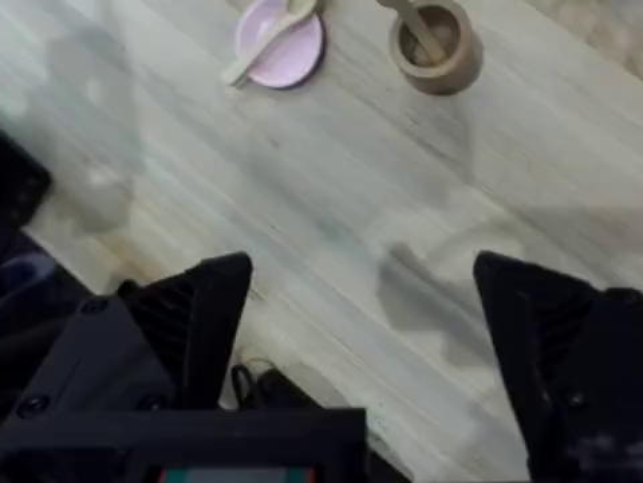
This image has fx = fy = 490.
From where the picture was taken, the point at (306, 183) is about 44 cm away.
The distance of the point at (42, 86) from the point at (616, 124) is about 54 cm.
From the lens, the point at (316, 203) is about 44 cm away.
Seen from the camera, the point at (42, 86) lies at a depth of 52 cm.
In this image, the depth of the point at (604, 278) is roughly 37 cm.
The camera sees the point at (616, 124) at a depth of 36 cm.
